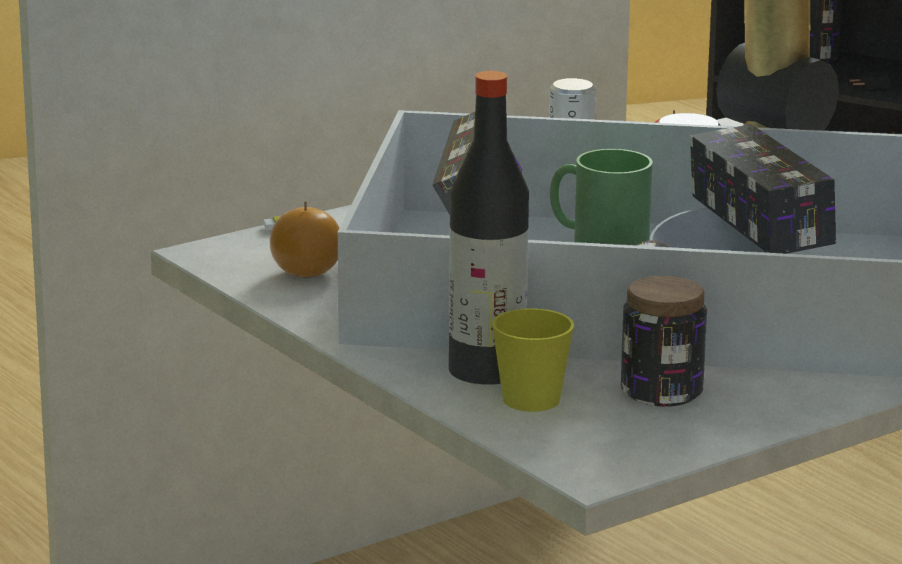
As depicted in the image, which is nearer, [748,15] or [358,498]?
[748,15]

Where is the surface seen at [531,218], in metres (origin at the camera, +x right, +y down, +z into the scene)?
(0.092, -0.073, 2.913)

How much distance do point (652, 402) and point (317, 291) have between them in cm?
44.3

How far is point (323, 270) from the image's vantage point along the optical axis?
272.6 centimetres

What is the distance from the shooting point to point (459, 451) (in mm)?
2389

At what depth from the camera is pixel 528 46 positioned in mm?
3376

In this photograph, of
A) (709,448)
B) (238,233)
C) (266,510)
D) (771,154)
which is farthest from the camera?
(266,510)

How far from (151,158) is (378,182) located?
17.70 inches

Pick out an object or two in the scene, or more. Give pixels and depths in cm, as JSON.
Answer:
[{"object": "jar", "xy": [664, 340], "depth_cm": 240.8}, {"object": "bottle", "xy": [485, 237], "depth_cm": 242.8}]

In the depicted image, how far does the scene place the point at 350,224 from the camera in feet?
8.408

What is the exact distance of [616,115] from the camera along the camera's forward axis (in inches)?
138.01

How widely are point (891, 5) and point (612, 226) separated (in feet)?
5.378

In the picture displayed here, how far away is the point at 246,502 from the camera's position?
3.328 m

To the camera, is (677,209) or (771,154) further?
(677,209)

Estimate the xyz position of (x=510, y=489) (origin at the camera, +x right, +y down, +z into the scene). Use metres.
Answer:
(0.054, 0.189, 2.332)

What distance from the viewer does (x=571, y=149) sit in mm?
2883

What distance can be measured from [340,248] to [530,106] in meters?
0.921

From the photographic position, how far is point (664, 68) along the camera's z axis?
17.452 feet
